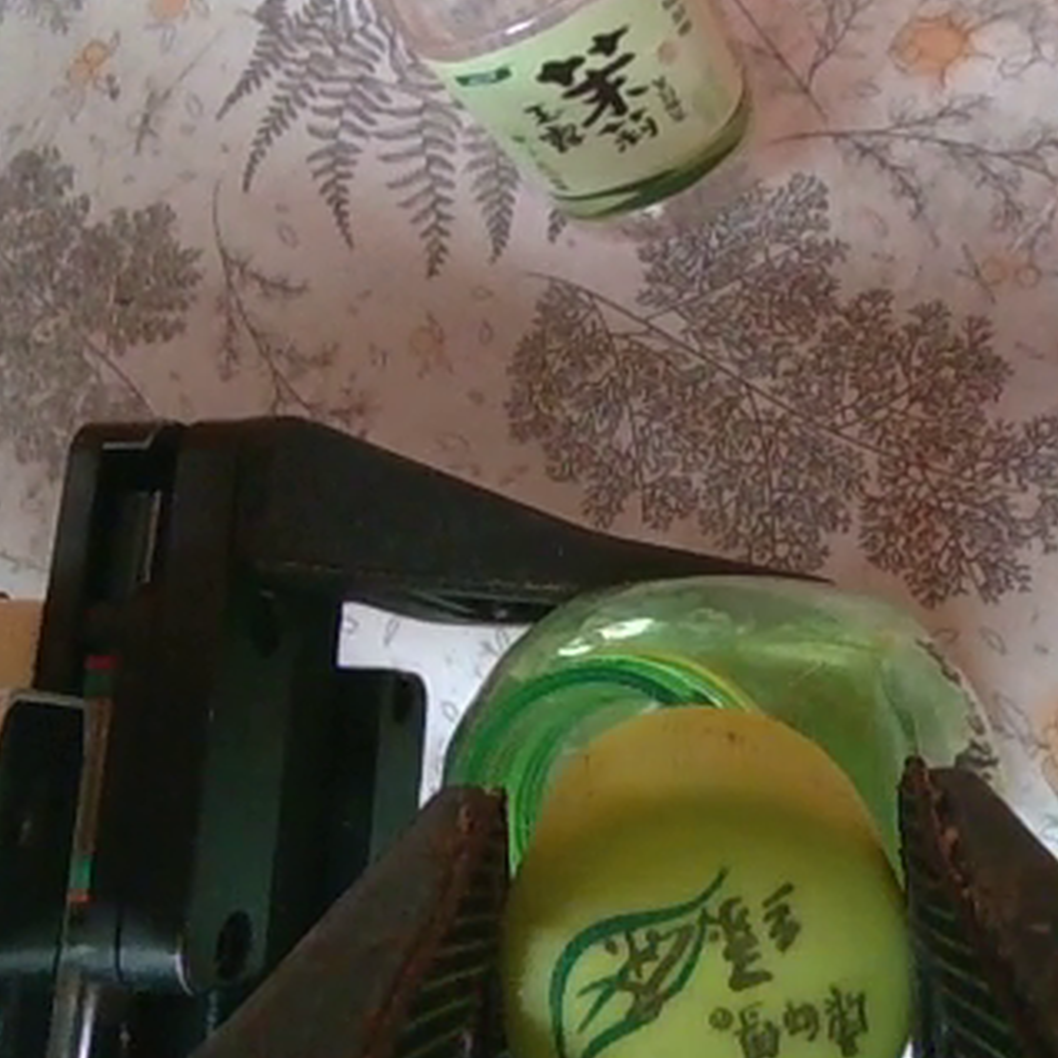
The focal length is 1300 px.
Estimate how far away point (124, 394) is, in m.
0.39
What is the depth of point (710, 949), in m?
0.09
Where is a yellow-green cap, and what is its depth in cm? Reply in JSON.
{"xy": [710, 969], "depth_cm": 8.7}
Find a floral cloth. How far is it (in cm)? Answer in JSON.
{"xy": [14, 128], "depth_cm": 42.6}
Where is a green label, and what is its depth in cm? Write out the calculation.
Location: (627, 88)
Edge pixels: (506, 145), (723, 21)
Span in pixels = sqrt((723 - 506)**2 + (145 - 21)**2) = 250 px
Physical span ~ 5.4 cm
Depth = focal length * physical span / span in pixels = 1300 * 5.4 / 250 = 28.1 cm
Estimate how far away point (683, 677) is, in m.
0.14
